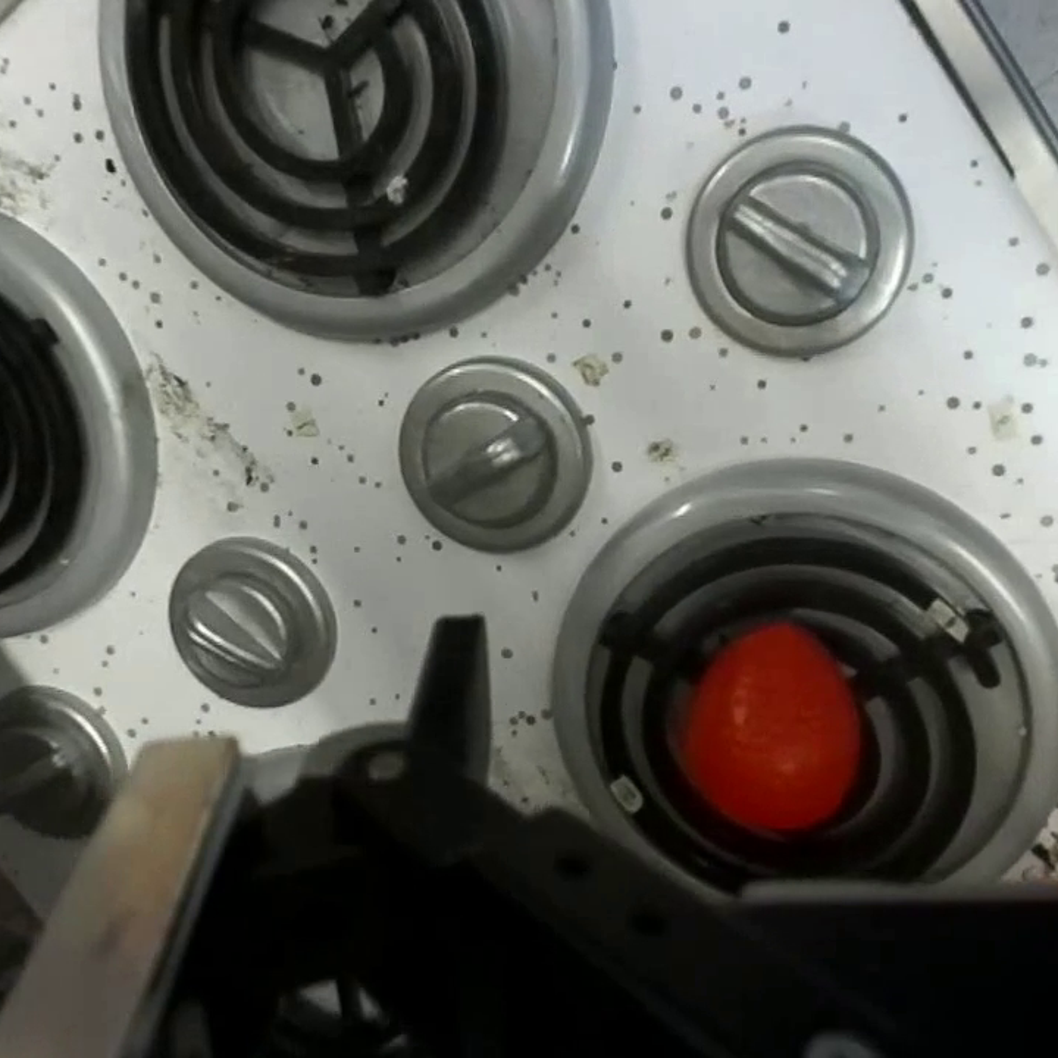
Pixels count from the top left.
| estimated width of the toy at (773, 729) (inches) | 1.9 |
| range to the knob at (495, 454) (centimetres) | 28.3 |
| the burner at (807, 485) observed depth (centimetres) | 27.3 |
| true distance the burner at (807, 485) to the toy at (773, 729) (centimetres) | 6.2 |
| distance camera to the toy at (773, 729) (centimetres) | 26.1 |
